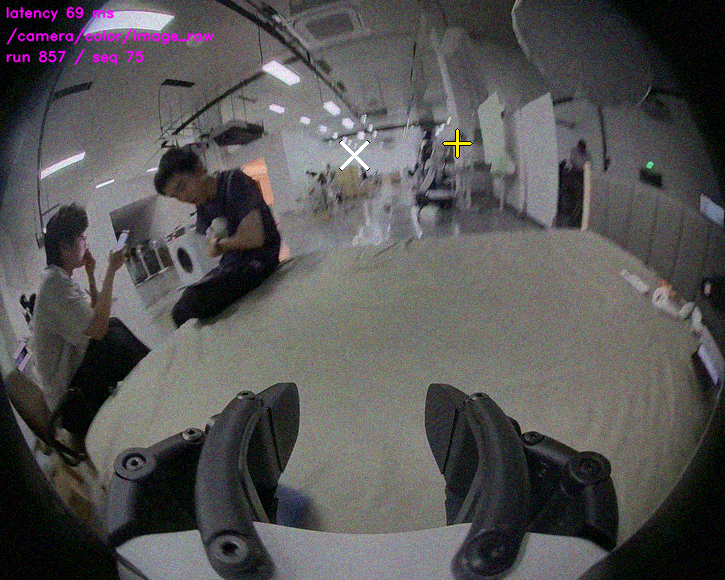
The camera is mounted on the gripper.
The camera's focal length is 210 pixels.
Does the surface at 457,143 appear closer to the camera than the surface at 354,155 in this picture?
Yep
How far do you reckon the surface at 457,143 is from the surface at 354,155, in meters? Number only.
3.220
